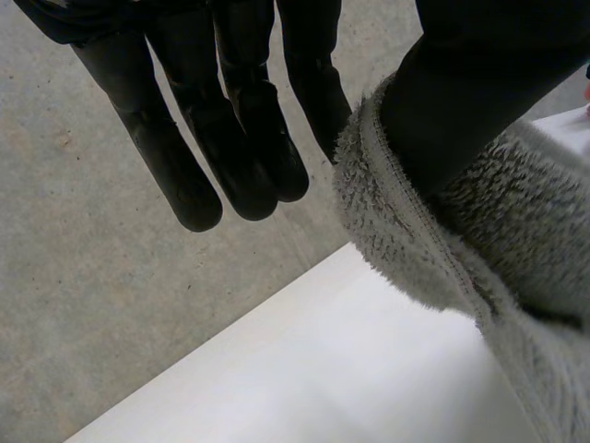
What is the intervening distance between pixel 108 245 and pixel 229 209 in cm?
20.9

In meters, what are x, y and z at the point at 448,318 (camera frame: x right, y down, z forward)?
(0.146, 0.090, 0.345)

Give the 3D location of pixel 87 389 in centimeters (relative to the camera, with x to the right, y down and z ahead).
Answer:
(-33.8, 26.6, 58.1)

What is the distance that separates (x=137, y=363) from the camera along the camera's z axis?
607mm

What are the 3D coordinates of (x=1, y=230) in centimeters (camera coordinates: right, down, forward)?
(-44.5, 0.9, 54.2)

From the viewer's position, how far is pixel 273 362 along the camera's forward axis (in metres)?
0.45

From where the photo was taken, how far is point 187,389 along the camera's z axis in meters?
0.50

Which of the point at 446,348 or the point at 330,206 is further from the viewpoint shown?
the point at 330,206

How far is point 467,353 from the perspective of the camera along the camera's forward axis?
0.29m

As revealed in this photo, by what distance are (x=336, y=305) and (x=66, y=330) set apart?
430mm

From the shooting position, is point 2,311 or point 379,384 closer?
point 379,384

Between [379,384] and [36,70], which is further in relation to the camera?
[36,70]

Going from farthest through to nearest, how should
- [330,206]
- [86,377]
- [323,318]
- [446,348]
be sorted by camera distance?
[330,206] > [86,377] > [323,318] > [446,348]

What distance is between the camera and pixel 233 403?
40.8 cm

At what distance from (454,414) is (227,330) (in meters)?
0.46

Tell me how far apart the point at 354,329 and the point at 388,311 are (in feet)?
0.14

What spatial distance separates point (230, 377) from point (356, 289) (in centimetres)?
20.7

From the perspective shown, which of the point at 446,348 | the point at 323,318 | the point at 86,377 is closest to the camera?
the point at 446,348

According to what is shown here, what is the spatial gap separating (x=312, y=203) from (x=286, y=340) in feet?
1.02

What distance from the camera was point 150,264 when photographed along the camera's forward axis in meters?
0.61

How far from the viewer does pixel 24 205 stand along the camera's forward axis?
55.2 centimetres

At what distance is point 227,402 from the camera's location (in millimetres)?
417

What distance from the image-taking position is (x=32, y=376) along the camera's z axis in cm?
55.5
